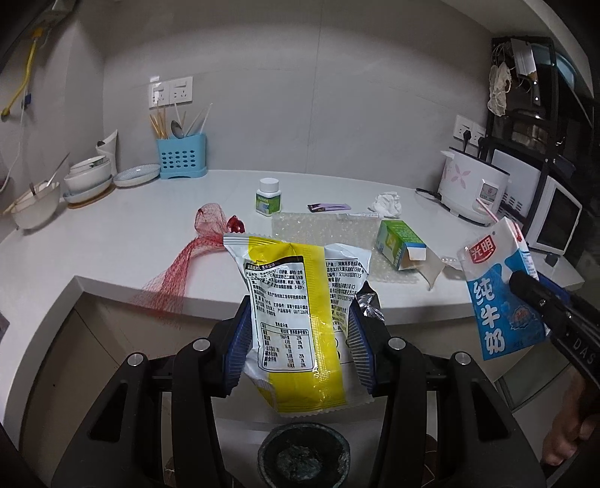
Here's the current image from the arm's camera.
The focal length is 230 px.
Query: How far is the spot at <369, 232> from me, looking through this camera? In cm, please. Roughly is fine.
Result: 42 centimeters.
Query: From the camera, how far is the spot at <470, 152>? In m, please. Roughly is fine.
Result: 0.65 meters or so.
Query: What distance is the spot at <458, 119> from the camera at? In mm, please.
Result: Estimated at 587 millimeters.
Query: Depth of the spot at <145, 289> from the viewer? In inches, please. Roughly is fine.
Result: It's about 10 inches away.
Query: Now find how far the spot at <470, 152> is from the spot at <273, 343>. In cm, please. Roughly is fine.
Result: Roughly 97 centimeters in a straight line.
